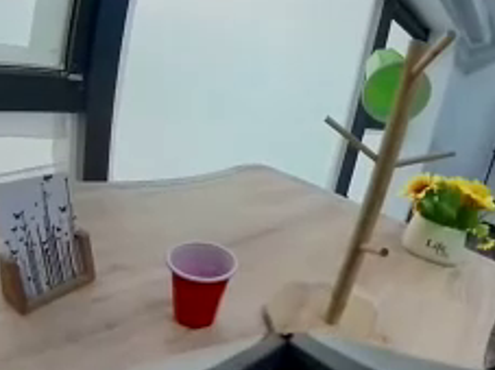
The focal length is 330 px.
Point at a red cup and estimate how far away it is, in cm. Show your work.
Position in the image: (203, 268)
Edge pixels: (202, 242), (202, 327)
Size in pixels = 327 - 242 = 85 px
Actual size ≈ 9.4 cm
Depth = focal length * actual size / size in pixels = 330 * 9.4 / 85 = 36.5 cm
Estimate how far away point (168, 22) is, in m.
0.999
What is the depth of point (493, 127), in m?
2.987
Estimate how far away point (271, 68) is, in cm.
144.7
